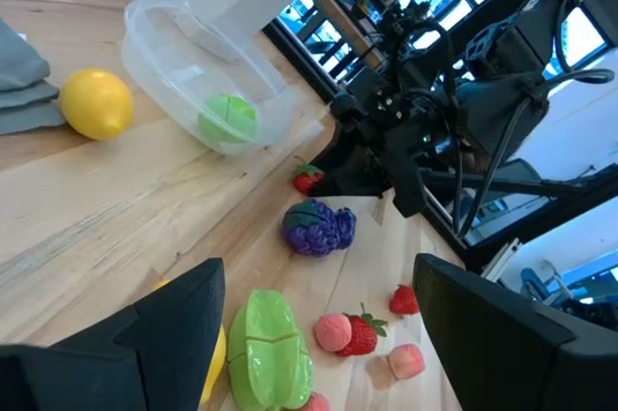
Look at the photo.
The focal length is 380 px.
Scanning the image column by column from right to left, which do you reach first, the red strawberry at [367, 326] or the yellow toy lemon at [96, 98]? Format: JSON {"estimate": "the red strawberry"}
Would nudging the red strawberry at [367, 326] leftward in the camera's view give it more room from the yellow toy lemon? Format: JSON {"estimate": "no"}
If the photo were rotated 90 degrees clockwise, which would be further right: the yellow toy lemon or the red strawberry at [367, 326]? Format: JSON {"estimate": "the yellow toy lemon"}
